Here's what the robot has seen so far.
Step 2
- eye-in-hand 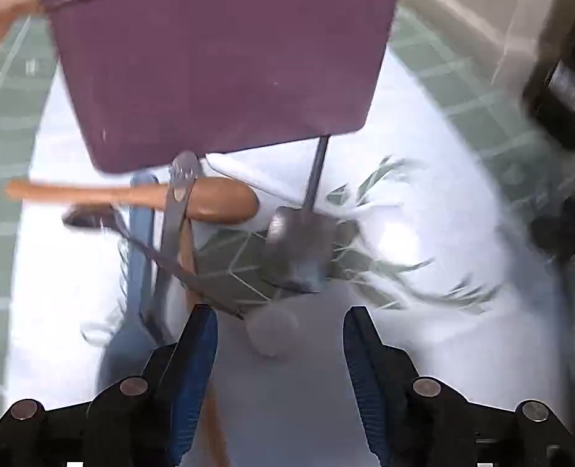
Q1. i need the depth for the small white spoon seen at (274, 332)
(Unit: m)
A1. 0.164 meters.

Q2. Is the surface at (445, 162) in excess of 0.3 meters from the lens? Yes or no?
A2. No.

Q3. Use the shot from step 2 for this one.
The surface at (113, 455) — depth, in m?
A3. 0.052 meters.

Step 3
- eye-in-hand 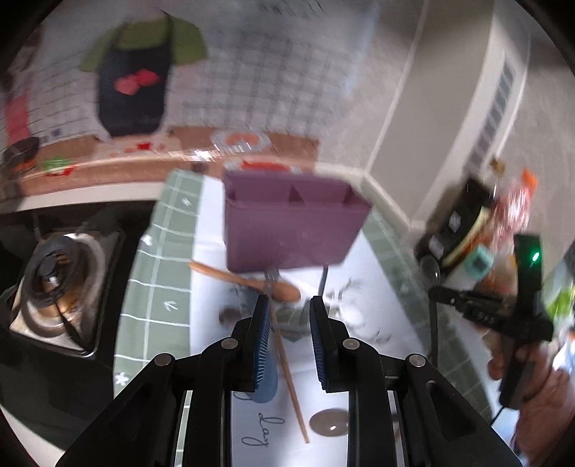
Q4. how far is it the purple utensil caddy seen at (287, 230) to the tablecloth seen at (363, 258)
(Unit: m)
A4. 0.178 meters.

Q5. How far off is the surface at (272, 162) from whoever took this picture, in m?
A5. 0.442 meters.

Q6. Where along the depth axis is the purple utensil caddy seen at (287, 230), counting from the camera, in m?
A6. 0.252 meters.

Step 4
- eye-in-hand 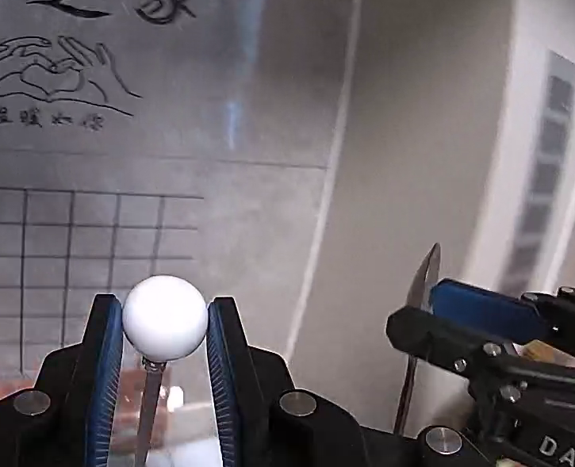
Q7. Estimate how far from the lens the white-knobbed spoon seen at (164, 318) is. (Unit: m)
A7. 0.107 meters.

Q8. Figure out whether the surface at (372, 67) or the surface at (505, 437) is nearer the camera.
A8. The surface at (505, 437).

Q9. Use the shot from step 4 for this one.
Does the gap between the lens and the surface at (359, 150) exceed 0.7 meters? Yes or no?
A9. No.

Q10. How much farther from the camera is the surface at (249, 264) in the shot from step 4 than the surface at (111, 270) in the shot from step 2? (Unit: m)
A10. 0.337 meters.

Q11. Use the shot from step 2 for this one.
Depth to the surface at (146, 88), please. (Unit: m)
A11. 0.165 meters.

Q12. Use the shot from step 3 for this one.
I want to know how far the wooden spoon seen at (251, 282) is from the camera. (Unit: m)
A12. 0.282 meters.

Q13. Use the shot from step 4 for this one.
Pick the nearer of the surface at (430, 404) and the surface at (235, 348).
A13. The surface at (235, 348).

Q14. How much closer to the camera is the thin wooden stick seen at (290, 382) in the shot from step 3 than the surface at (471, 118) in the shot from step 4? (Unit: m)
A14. 0.170 meters.

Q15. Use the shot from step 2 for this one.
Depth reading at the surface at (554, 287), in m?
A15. 0.189 meters.

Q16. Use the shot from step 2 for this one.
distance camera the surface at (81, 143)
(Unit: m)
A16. 0.215 meters.

